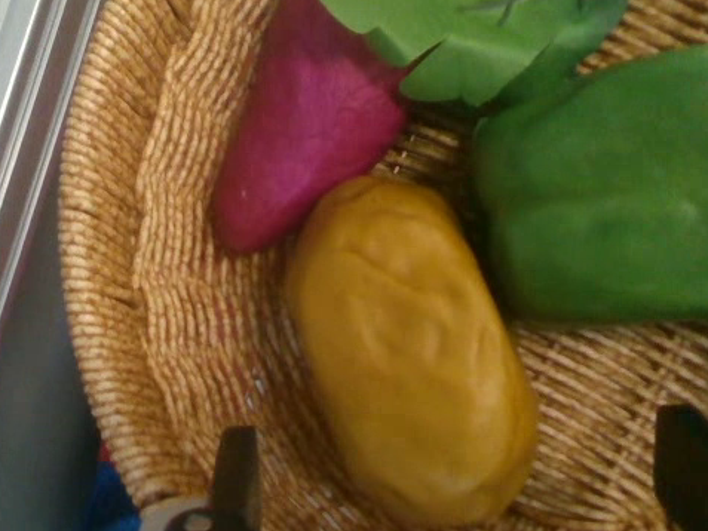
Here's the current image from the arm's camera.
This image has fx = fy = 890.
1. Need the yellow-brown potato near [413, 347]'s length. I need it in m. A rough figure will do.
around 0.09 metres
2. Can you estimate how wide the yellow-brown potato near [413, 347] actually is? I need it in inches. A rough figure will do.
around 2 inches
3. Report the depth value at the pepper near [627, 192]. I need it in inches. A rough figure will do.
around 8 inches
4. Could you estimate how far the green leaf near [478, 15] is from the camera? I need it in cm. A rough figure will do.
around 23 centimetres
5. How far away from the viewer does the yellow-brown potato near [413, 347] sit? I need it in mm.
around 206 millimetres
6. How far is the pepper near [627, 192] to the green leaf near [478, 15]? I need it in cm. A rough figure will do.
around 6 centimetres
